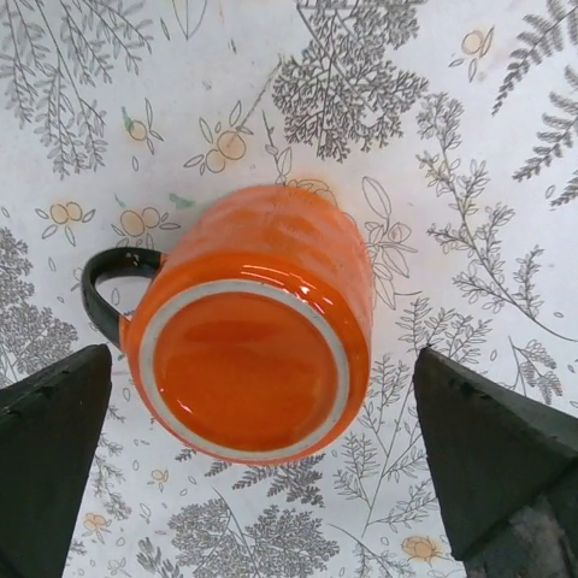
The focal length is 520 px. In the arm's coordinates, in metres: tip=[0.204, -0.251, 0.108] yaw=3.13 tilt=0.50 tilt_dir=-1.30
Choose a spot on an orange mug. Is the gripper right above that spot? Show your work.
Orange mug: pixel (243, 337)
Going straight down, the gripper lands at: (266, 337)
Gap right in the image ≈ -0.007 m
Gap up in the image ≈ -0.001 m
Image right, in the arm's axes = (cos(yaw), sin(yaw)) = (cos(3.13), sin(3.13)) = (-1.000, 0.012)
Image up, in the arm's axes = (-sin(yaw), cos(yaw)) = (-0.012, -1.000)
Move = gap right * image right + gap up * image up = -0.007 * (-1.000, 0.012) + (-0.001) * (-0.012, -1.000) = (0.007, 0.001) m
New position = tip + move = (0.204, -0.251) + (0.007, 0.001) = (0.211, -0.250) m
Distance to move = sqrt(0.007^2 + 0.001^2) = 0.007 m
Lined up (within 0.02 m)? 0.007 < 0.02, so yes
